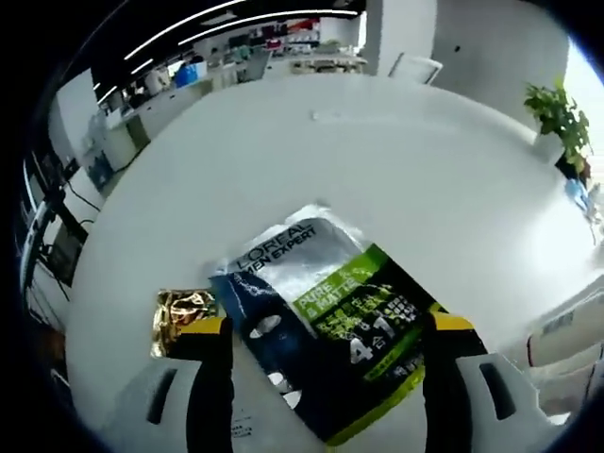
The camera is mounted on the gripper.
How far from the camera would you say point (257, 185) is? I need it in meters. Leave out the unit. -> 0.197
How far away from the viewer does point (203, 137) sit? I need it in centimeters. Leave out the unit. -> 29.5
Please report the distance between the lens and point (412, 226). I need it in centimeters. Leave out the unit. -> 16.2
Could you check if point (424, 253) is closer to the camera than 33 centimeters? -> yep
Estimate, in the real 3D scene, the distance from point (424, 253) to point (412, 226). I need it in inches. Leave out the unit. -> 1.1
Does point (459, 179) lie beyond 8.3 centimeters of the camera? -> yep
